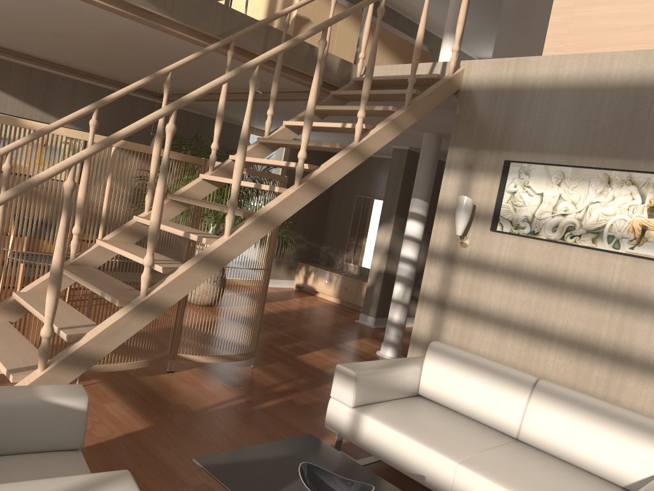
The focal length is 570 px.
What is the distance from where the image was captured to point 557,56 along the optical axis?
3669 millimetres

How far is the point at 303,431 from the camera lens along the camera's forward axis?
368cm

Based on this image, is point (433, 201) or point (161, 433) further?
point (433, 201)

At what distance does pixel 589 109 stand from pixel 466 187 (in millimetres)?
943

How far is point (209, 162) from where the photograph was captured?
12.9ft

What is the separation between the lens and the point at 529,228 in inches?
145

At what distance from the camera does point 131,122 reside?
7.15 metres

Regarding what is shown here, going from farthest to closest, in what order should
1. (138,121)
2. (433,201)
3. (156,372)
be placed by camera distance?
(433,201) → (156,372) → (138,121)

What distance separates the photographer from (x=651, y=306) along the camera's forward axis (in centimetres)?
316

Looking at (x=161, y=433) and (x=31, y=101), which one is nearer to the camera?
(x=161, y=433)

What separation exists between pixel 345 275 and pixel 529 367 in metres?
5.18

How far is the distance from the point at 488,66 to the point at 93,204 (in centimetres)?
509

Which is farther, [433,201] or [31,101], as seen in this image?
[433,201]

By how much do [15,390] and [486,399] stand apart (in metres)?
2.42

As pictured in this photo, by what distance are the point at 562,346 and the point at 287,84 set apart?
3.21 meters

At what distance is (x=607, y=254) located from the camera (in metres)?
3.35

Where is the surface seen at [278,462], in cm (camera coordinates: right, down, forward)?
(-22, 98, 255)

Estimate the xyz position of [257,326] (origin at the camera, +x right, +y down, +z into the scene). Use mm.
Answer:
(-581, 677, 4745)

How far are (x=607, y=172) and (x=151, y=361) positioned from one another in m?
3.28

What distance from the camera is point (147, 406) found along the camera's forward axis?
363 centimetres

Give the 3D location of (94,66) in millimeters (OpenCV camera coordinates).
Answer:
(-2510, -1930, 6125)

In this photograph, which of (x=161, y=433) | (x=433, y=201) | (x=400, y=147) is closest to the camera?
(x=161, y=433)

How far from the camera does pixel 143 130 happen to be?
728 cm
